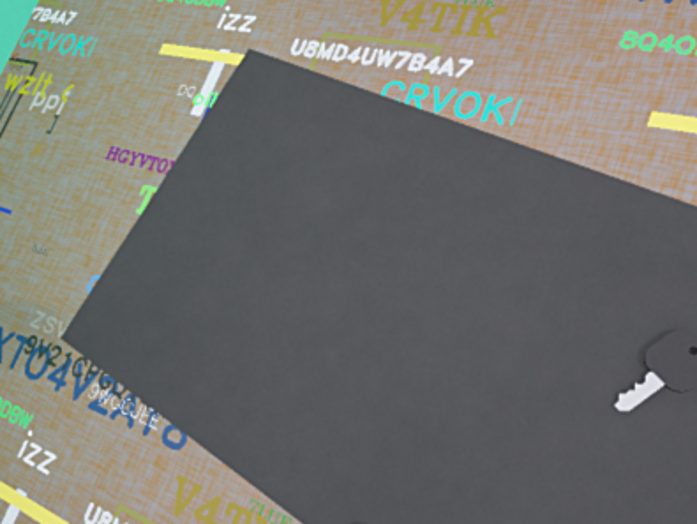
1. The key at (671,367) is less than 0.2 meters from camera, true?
No
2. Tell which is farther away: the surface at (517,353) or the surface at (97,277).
surface at (97,277)
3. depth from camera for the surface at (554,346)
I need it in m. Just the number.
0.321
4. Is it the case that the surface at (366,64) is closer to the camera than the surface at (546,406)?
No
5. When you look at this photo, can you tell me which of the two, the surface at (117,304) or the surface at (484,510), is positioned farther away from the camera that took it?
surface at (117,304)
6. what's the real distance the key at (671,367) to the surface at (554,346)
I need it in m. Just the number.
0.050
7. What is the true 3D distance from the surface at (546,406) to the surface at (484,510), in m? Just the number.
0.059
